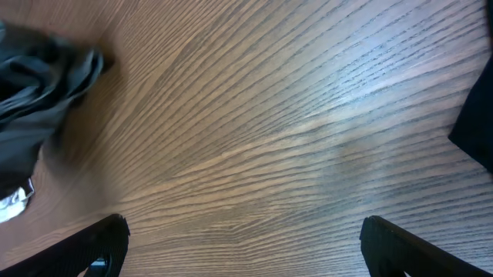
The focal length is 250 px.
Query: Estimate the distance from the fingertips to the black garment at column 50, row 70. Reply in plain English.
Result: Straight-line range from the fingertips to the black garment at column 50, row 70: 0.341 m.
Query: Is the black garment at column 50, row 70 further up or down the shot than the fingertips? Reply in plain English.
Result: In the shot, the black garment at column 50, row 70 appears further up.
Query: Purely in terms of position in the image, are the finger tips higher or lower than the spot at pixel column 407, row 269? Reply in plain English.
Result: In the image, the finger tips appear higher than the spot at pixel column 407, row 269.
